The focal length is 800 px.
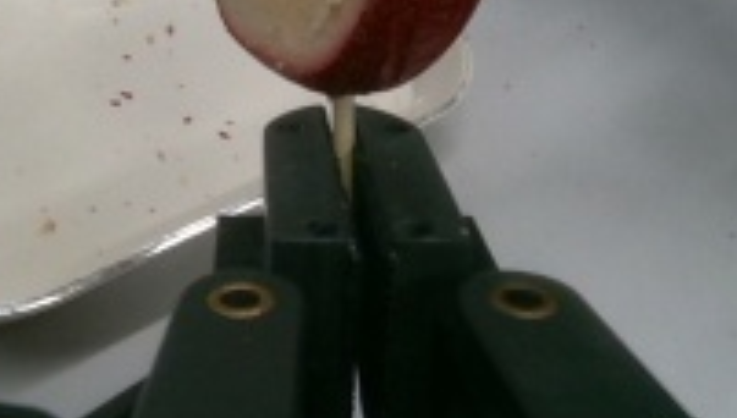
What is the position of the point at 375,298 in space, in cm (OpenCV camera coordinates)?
(0.0, 0.9, 8.1)

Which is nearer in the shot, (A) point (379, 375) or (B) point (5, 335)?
(A) point (379, 375)

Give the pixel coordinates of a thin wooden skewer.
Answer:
(342, 126)

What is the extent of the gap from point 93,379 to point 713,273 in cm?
15.0

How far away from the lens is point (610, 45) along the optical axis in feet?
0.83

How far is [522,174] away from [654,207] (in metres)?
0.04

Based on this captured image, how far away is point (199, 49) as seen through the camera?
18.7 cm

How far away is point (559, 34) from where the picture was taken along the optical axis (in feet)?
0.81

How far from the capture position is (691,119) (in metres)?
0.24

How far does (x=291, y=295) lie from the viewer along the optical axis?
0.07 metres

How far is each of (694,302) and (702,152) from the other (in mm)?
54

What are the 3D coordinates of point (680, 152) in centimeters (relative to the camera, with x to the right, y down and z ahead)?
(8.5, -1.6, 23.3)

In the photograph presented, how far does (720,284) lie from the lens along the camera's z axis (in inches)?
8.18

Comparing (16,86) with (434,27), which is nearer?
(434,27)

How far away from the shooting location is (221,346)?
6.5cm

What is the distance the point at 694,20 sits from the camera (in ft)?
0.91

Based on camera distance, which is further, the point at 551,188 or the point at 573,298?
the point at 551,188

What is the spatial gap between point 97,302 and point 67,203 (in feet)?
0.07
